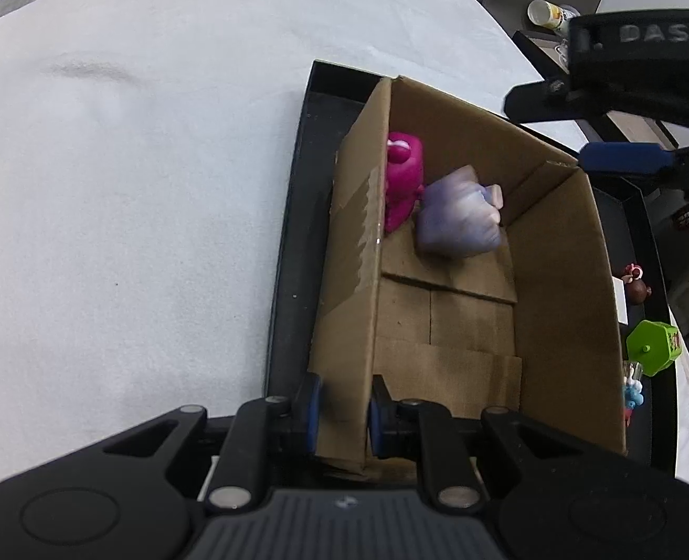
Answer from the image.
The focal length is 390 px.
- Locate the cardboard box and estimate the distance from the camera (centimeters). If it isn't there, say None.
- (559,276), 21.6 centimetres
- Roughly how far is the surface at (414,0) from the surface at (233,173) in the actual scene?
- about 40.0 centimetres
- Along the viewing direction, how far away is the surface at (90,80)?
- about 24.3 centimetres
